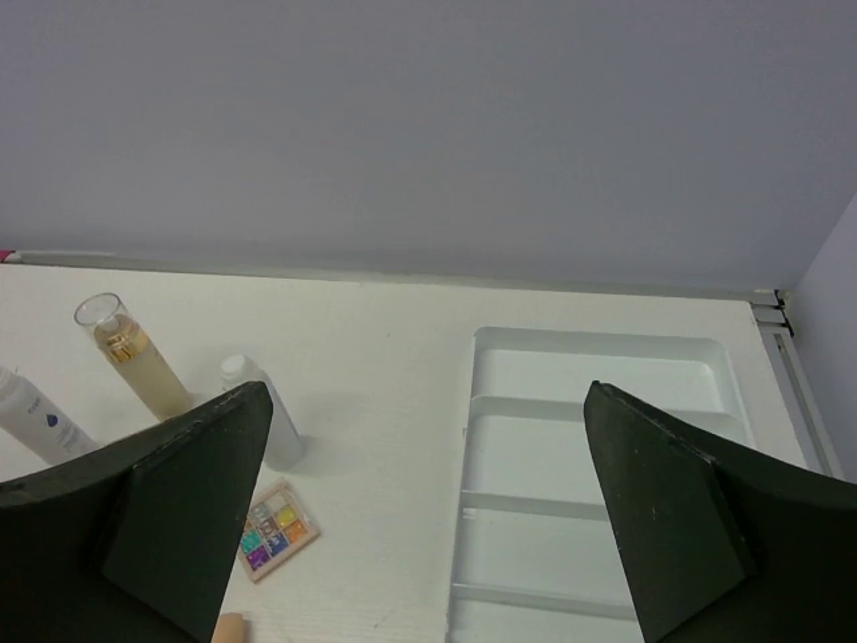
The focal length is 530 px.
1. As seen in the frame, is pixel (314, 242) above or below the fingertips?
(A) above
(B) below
A
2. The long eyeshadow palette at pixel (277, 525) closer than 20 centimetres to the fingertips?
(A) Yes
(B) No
B
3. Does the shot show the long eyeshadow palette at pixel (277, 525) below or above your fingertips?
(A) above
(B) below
B
